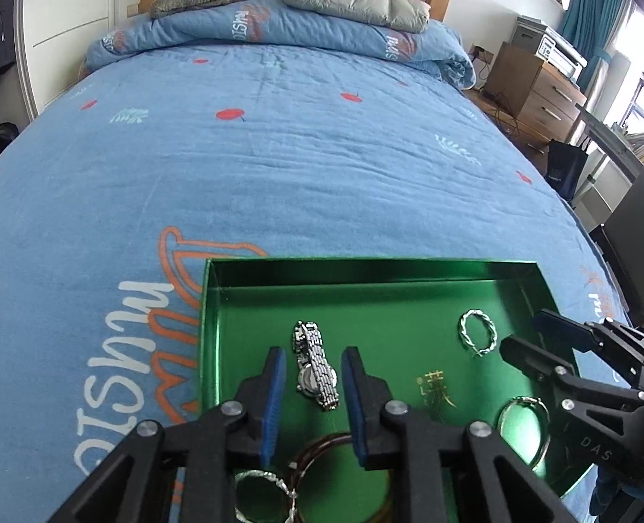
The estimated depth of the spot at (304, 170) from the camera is 29.4 cm.
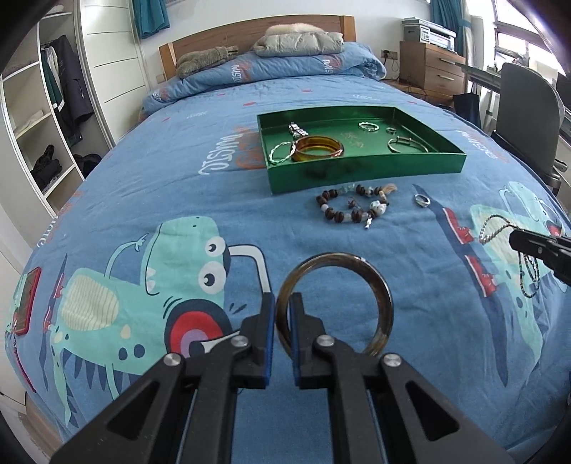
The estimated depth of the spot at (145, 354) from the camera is 14.3 cm.
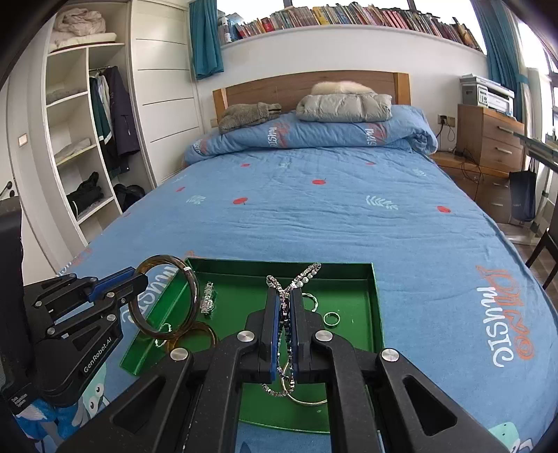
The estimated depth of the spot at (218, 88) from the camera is 148.0 cm.
